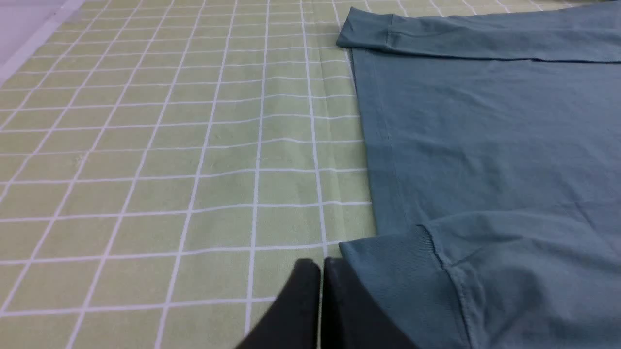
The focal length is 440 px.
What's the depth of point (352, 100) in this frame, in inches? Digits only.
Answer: 17.1
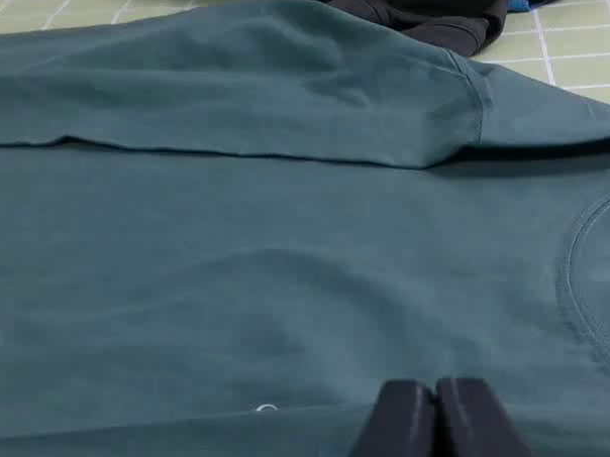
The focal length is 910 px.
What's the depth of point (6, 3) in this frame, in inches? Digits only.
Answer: 28.0
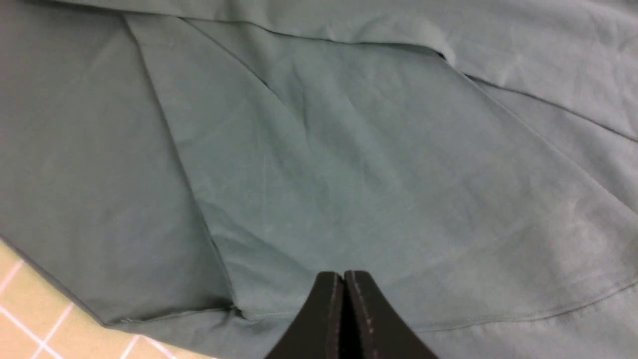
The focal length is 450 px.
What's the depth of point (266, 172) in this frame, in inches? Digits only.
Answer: 11.7
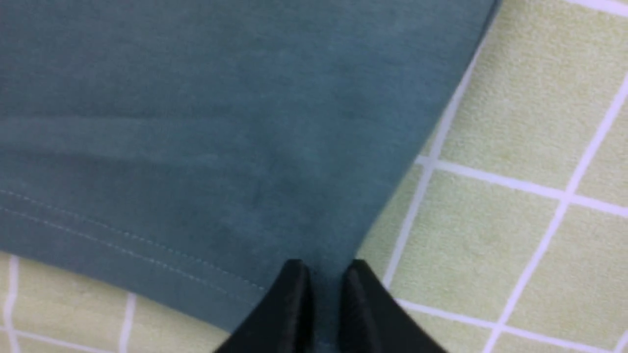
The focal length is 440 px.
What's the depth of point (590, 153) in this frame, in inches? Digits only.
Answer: 4.9
